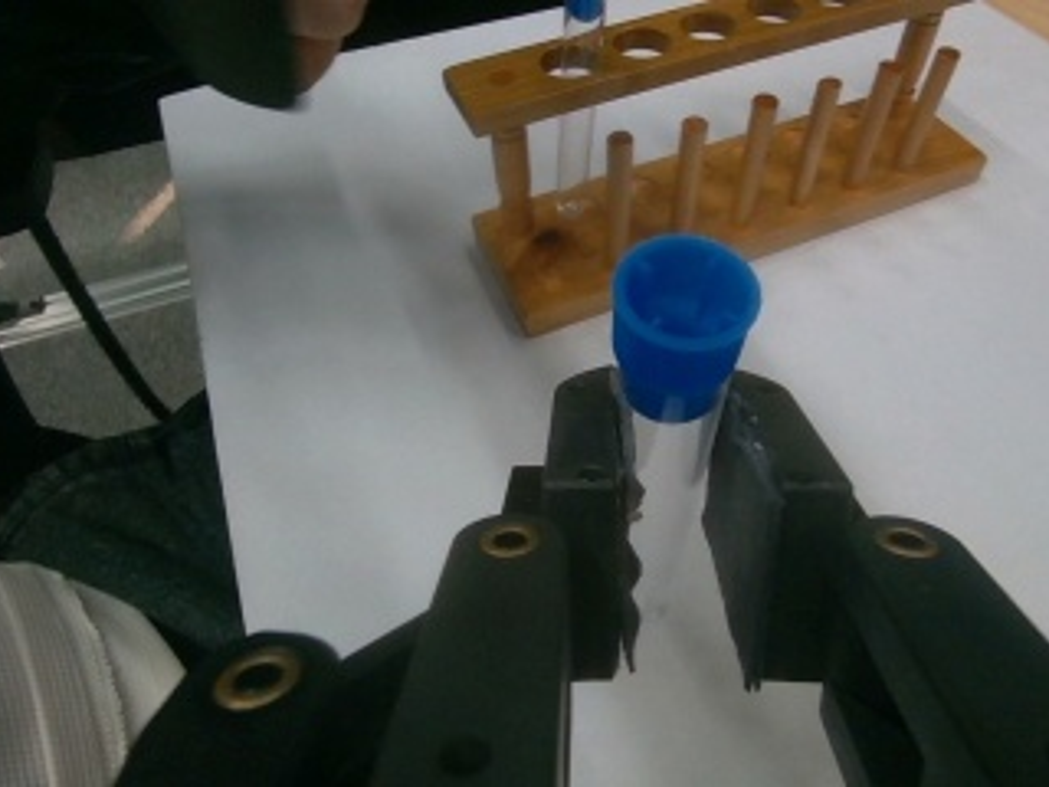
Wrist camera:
Input: Planning a pinch grasp on the cap: how wide is it (centimeters)?
Output: 1.2 cm
Input: What distance is the cap from the camera at (centimeters)?
Output: 7.0 cm
